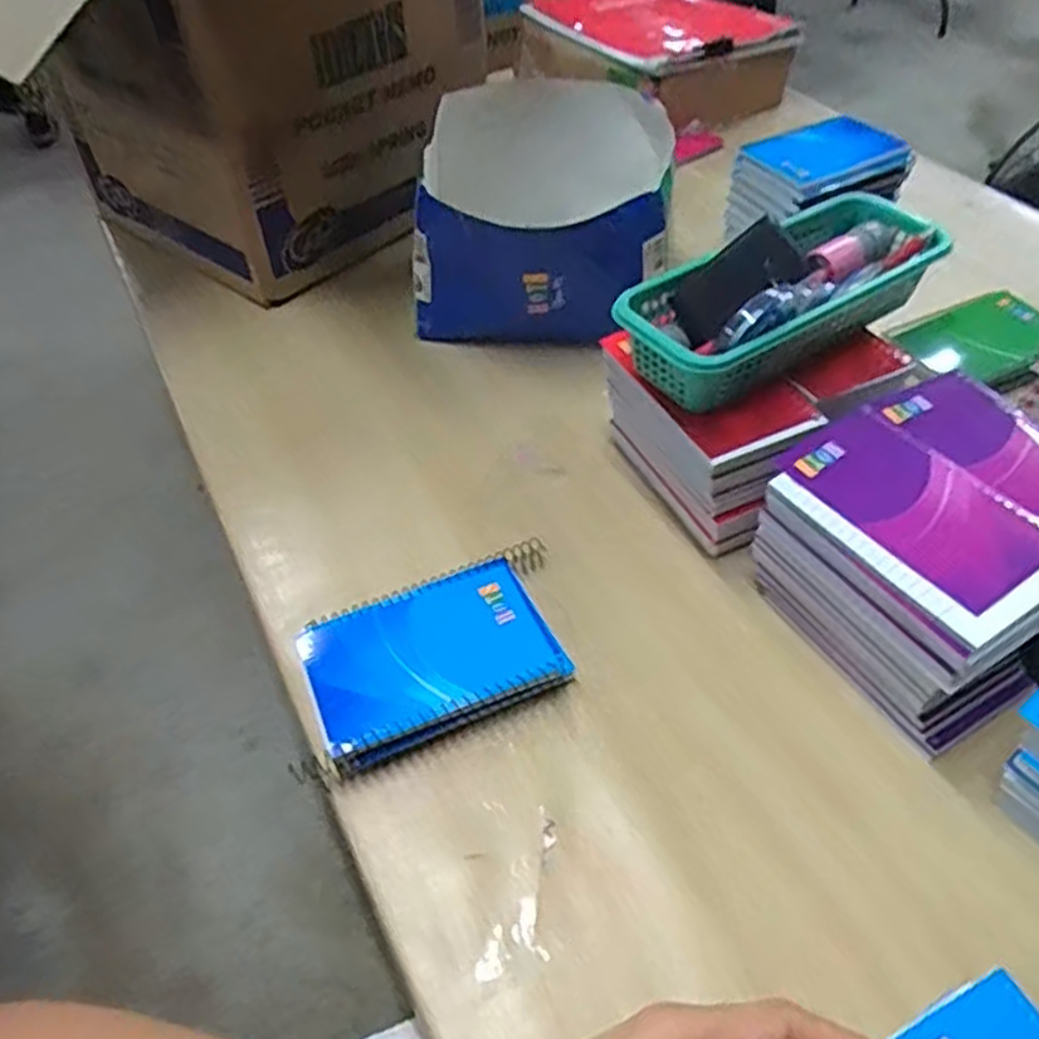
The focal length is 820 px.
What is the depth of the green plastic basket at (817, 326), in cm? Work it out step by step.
Edges: (637, 372), (945, 230)
Actual size ≈ 21.3 cm
Size in the image = √((945 - 637)² + (372 - 230)²) = 339 px
Depth = focal length · actual size / size in the image = 820 · 21.3 / 339 = 51.5 cm
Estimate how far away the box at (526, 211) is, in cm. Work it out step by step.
Edges: (542, 77), (542, 342)
Actual size ≈ 22.2 cm
Size in the image = 342 - 77 = 265 px
Depth = focal length · actual size / size in the image = 820 · 22.2 / 265 = 68.7 cm
